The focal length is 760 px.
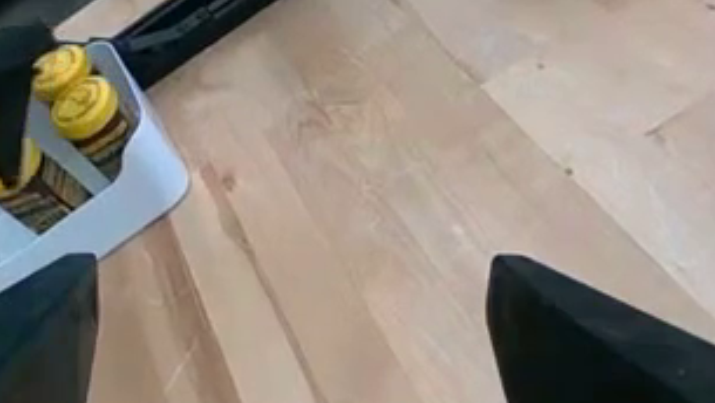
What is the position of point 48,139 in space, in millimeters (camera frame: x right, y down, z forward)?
(-251, -50, 586)

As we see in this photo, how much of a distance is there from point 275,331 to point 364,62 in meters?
0.218

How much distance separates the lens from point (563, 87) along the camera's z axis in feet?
1.654

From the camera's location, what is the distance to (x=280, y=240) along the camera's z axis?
20.34 inches

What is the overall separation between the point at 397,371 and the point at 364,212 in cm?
11.1

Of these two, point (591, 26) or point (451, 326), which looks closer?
point (451, 326)

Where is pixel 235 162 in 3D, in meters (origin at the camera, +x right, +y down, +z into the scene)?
(-0.093, -0.029, 0.570)

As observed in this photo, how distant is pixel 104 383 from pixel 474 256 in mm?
258

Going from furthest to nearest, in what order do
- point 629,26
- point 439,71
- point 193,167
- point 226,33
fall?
point 226,33 → point 193,167 → point 439,71 → point 629,26

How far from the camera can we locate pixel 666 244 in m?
0.429

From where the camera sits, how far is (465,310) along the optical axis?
0.446 metres

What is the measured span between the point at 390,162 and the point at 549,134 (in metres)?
0.100

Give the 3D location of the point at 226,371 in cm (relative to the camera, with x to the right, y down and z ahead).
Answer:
(-8.3, 10.6, 47.7)

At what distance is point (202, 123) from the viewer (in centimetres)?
61.0

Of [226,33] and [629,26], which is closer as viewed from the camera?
[629,26]

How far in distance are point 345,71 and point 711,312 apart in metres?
0.293

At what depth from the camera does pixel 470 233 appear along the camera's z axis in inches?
18.57

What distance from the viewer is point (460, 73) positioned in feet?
1.770

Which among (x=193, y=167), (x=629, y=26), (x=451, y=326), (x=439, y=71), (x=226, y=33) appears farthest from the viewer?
(x=226, y=33)

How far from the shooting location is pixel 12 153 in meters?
0.451

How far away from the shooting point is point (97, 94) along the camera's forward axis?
1.667 feet

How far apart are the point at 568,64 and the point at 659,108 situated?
0.216ft

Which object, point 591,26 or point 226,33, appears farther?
point 226,33
